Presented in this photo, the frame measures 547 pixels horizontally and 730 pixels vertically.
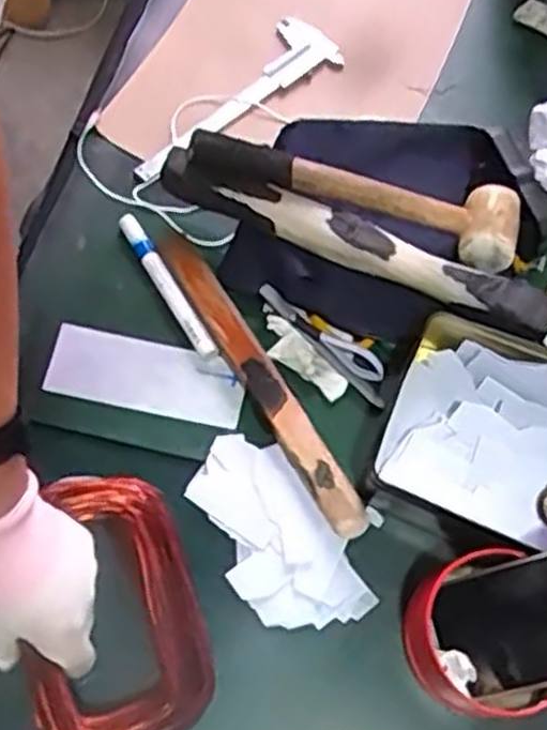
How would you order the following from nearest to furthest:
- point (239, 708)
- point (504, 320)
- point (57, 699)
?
point (57, 699), point (239, 708), point (504, 320)

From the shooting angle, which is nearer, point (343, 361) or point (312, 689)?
point (312, 689)

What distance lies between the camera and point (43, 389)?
64.8 cm

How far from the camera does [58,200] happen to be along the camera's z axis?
728mm

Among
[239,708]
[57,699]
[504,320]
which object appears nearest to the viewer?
[57,699]

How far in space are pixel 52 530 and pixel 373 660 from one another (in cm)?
24.1

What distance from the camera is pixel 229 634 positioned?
0.59m

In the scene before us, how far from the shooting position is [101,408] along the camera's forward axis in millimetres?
645

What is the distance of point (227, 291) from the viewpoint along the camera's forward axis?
0.68 meters

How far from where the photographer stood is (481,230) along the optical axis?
0.65m

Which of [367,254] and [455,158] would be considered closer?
[367,254]

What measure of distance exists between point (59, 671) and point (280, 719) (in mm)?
155

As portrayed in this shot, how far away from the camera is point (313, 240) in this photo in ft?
2.17

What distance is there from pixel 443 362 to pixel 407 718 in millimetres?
260

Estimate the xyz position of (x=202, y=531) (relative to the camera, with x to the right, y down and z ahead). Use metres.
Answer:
(-0.051, 0.121, 0.605)

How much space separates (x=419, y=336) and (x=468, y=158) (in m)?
0.17

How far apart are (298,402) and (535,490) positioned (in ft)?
0.60

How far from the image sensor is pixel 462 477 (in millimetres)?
600

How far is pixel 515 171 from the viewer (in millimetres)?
687

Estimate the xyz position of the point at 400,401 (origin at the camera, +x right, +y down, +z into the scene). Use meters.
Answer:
(0.097, 0.028, 0.638)

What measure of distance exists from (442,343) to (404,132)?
0.20 metres

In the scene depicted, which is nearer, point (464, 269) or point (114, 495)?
point (114, 495)

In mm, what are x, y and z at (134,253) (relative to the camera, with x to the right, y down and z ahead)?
(-116, -93, 700)
